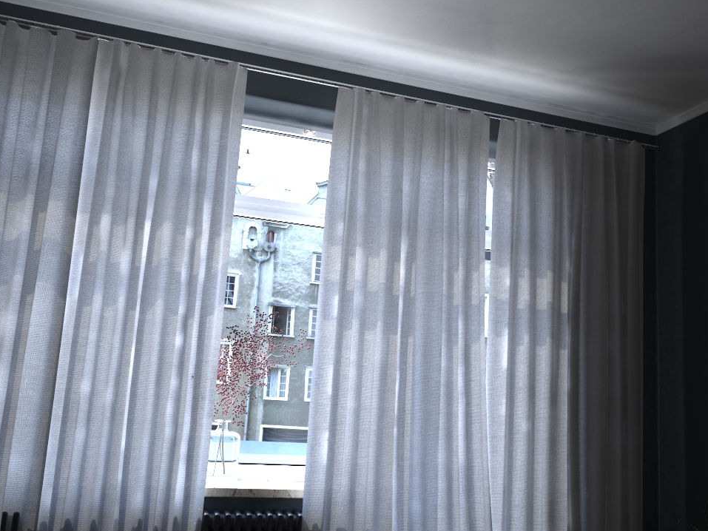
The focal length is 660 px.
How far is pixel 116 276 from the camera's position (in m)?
2.77

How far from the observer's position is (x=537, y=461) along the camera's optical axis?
3215 millimetres

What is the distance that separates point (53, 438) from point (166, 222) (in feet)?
3.30

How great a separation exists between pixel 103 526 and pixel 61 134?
5.44 ft

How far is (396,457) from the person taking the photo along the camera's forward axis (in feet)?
9.96

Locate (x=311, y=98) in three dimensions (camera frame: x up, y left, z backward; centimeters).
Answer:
(86, 22, -338)

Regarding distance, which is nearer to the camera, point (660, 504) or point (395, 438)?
point (395, 438)

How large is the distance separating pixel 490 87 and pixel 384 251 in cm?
119

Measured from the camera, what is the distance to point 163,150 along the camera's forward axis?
290 centimetres

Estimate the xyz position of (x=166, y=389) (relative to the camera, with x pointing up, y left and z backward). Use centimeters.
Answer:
(-52, 79, -274)

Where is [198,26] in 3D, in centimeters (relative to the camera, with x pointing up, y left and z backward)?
(116, 76, -322)

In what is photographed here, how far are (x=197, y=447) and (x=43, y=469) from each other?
0.60 m

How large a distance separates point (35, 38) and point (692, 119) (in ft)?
11.2

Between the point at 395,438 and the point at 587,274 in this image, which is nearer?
the point at 395,438

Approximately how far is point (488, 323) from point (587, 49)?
55.6 inches

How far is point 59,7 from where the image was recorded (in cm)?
306

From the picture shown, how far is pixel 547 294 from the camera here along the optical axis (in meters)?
3.39

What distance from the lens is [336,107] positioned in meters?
3.24

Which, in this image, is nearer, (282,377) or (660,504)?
(282,377)

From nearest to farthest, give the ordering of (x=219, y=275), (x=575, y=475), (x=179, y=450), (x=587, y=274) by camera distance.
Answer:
(x=179, y=450) → (x=219, y=275) → (x=575, y=475) → (x=587, y=274)

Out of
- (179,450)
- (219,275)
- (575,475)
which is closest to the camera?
(179,450)

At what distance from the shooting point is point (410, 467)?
3010 mm

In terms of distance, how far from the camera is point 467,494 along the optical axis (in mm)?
3056
